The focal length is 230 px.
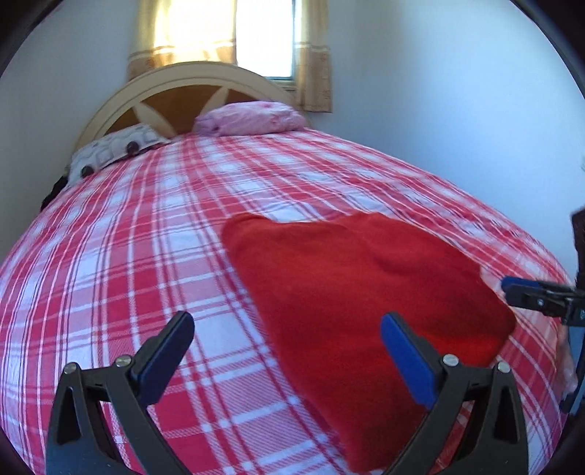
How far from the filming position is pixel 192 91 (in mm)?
1121

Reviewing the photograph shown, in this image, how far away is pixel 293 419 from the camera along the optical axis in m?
0.13

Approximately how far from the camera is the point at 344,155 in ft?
2.36

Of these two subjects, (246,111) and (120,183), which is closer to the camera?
(120,183)

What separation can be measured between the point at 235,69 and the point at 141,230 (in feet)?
4.84

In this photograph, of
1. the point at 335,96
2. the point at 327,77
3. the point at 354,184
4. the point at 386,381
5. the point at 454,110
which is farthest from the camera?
the point at 335,96

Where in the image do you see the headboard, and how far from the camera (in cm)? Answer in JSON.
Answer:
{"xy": [182, 78], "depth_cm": 103.5}

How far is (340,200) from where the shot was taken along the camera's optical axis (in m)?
0.41

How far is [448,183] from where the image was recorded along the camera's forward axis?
0.59 metres

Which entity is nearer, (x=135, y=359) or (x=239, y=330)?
(x=135, y=359)

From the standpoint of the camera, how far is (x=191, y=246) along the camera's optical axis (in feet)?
0.94

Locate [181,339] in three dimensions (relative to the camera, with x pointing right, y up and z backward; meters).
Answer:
(-0.050, -0.043, -0.092)

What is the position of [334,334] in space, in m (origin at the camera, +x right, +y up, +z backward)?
(0.033, -0.058, -0.142)

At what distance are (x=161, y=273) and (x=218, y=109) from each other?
1217 mm

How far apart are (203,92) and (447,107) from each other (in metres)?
1.64

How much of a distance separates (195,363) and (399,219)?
1.226 ft

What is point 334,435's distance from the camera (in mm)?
115

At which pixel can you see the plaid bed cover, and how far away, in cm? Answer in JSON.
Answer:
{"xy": [146, 227], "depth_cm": 32.0}

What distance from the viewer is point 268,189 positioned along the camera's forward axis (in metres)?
0.44
